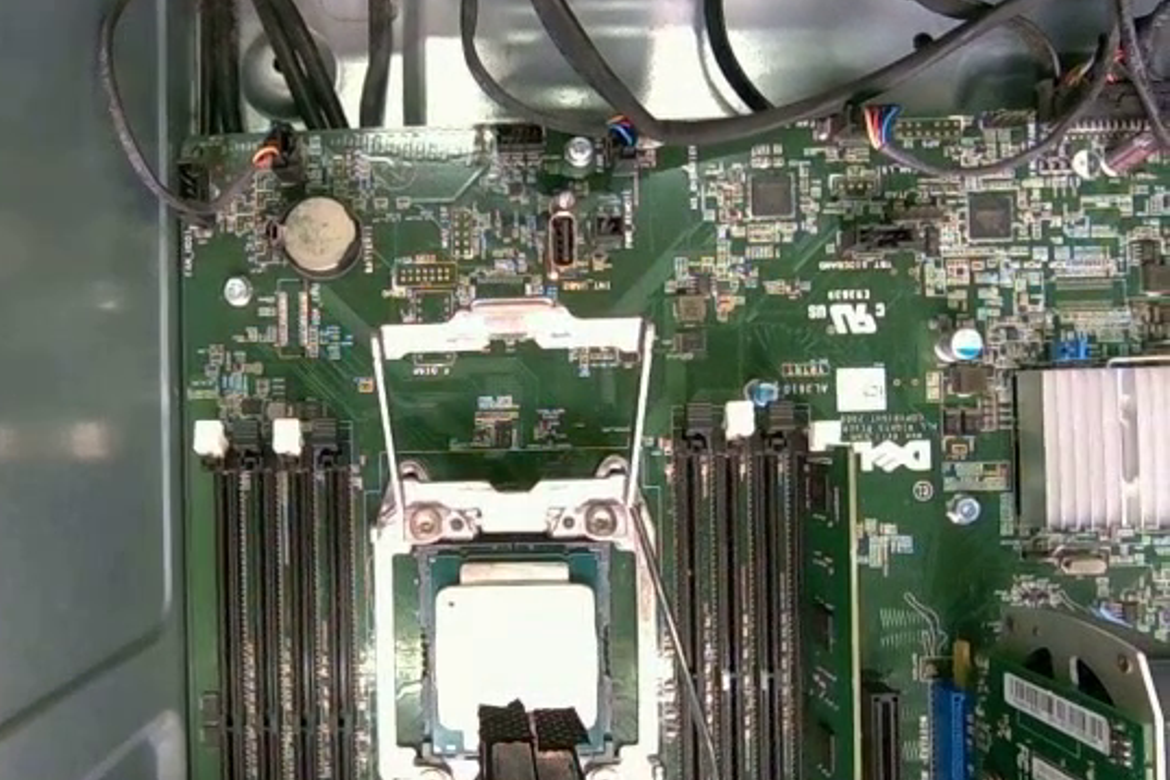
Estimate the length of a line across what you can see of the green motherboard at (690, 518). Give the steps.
Physical size ~ 22.8 cm
Edges: (186, 518), (1027, 518)
Size in the image = 1027 - 186 = 841 px
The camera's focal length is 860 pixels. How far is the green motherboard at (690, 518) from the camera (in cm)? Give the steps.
Distance = focal length * physical size / size in the image = 860 * 22.8 / 841 = 23.3 cm
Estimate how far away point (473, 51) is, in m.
0.240
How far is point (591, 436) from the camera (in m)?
0.234
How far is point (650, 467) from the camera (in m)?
0.233
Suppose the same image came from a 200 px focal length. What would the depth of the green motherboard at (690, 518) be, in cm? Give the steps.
Distance = focal length * physical size / size in the image = 200 * 22.8 / 841 = 5.4 cm
